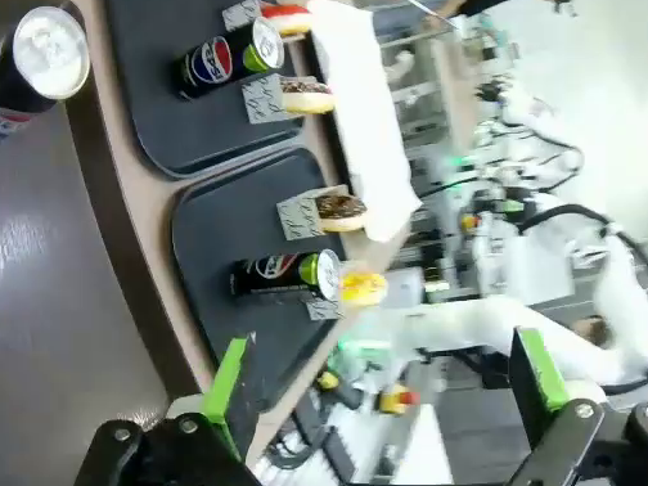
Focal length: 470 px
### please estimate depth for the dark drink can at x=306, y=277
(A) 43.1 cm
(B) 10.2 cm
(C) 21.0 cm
(A) 43.1 cm

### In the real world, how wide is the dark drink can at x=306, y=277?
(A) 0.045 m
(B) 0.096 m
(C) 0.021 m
(A) 0.045 m

